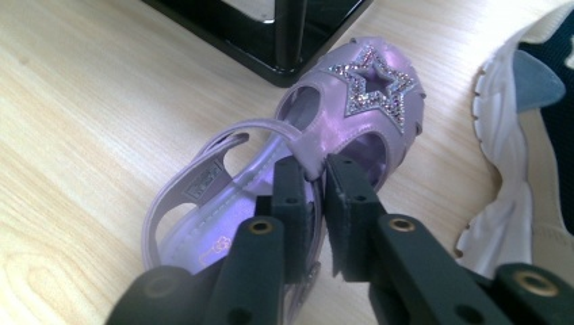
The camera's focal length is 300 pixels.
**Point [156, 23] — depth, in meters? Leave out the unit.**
0.207

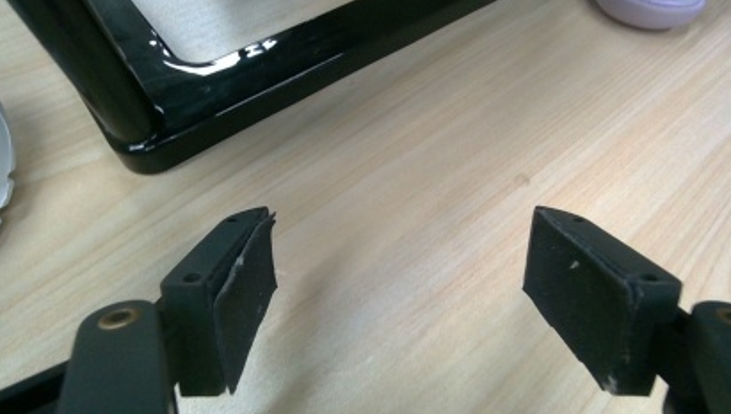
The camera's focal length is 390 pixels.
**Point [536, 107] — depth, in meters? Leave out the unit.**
0.172

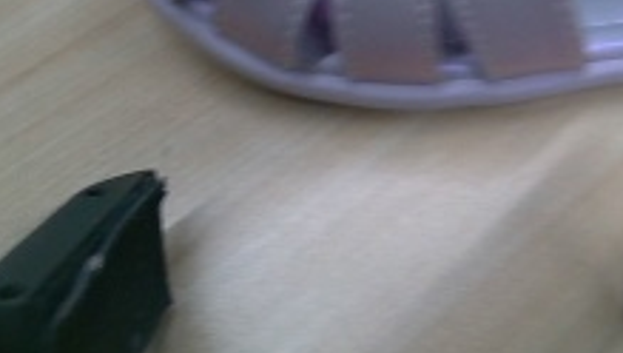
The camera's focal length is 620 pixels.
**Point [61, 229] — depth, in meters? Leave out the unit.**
0.075

